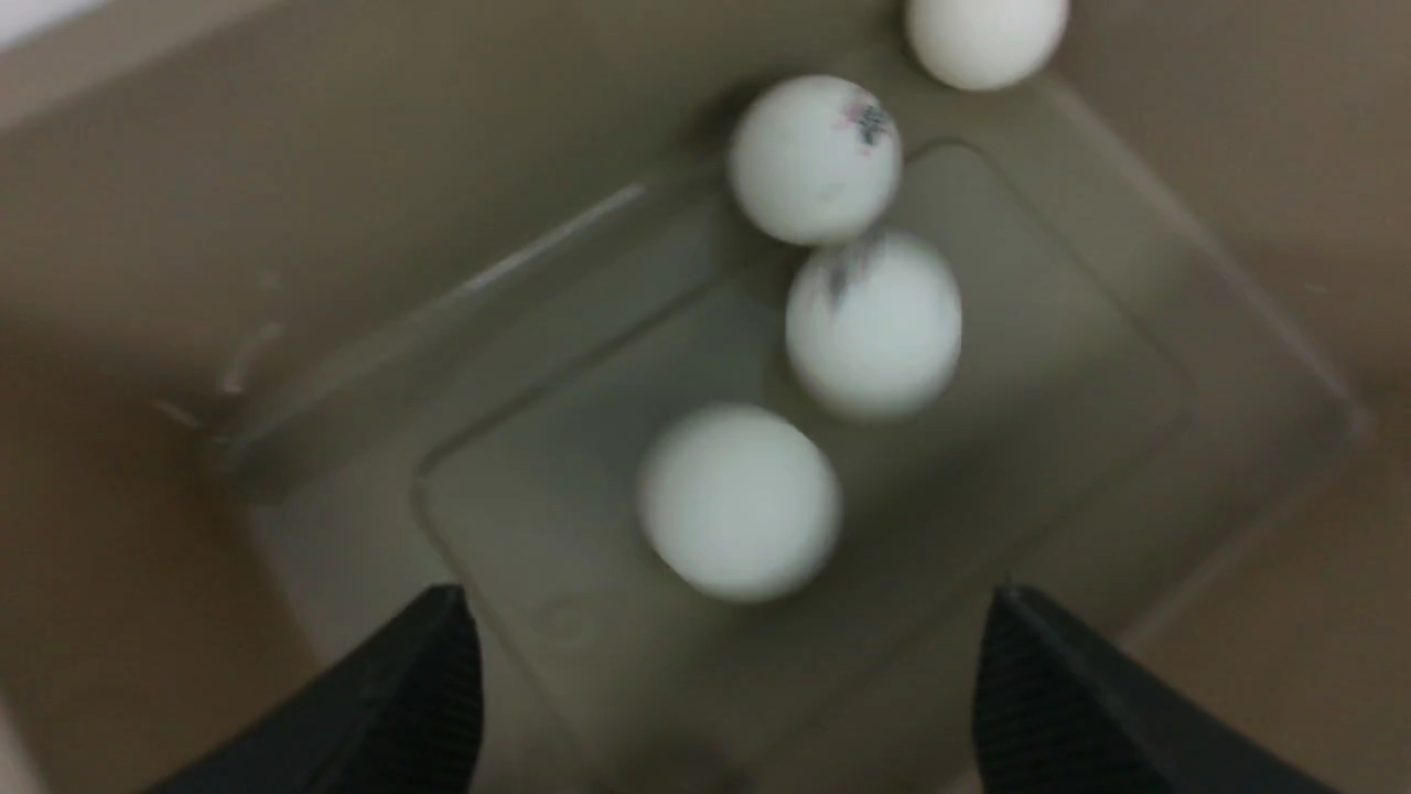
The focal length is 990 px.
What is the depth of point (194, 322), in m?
0.194
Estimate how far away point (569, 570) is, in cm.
22.6
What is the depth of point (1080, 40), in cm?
27.1
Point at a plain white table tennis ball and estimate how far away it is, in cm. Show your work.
Location: (816, 150)
Edge pixels: (754, 222), (877, 99)
Apparent size = √((877 − 754)² + (222 − 99)²) = 174 px
Actual size ≈ 4.1 cm
Distance from the camera = focal length × actual size ÷ apparent size = 990 × 4.1 ÷ 174 = 23.3 cm
